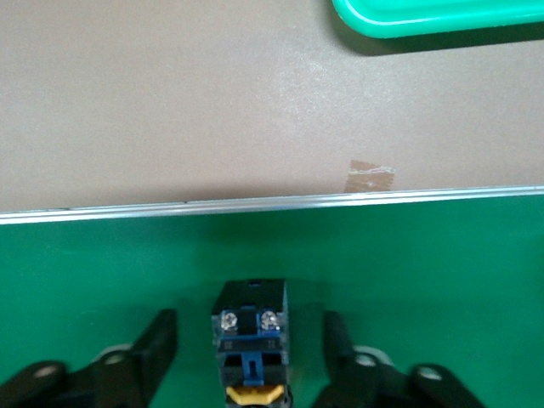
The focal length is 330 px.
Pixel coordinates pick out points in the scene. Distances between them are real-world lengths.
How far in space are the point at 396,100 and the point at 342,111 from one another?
3.4cm

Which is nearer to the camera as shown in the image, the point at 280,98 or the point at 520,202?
the point at 520,202

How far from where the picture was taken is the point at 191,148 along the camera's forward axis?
0.717ft

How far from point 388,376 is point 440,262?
67 millimetres

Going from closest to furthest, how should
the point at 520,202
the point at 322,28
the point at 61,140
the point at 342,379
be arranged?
1. the point at 342,379
2. the point at 520,202
3. the point at 322,28
4. the point at 61,140

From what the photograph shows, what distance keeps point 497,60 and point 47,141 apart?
11.66 inches

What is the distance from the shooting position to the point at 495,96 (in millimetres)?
203

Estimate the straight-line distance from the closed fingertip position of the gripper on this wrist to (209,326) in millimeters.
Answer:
21

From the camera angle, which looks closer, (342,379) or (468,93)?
(342,379)

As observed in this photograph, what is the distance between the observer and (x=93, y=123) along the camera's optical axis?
0.219 metres

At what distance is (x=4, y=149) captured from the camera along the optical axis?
22.5 cm

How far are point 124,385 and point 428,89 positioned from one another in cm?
21.7

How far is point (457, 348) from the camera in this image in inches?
6.24

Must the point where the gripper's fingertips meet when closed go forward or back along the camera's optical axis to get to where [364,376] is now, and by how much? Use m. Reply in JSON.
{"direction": "back", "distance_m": 0.062}

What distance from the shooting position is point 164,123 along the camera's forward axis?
21.7 cm

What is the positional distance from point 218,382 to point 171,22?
0.213 metres

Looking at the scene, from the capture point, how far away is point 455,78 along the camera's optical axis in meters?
0.202

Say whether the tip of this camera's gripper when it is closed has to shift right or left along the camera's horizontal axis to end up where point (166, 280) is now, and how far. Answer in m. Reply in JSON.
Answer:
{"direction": "left", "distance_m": 0.042}

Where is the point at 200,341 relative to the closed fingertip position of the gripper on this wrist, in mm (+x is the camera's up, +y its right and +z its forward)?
(-9, -27, 2)

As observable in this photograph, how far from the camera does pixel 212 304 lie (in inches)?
6.35

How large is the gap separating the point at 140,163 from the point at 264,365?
15.9 cm

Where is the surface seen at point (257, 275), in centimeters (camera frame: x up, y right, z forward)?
(-3.4, -0.8, 15.7)

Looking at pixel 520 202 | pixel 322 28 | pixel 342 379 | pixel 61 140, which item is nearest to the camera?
pixel 342 379

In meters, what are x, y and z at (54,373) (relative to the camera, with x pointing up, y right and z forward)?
(-0.053, -0.069, 0.102)

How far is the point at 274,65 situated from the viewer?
20.7 centimetres

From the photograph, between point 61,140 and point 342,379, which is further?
point 61,140

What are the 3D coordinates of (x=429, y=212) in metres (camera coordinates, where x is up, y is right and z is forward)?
(-0.003, 0.070, 0.148)
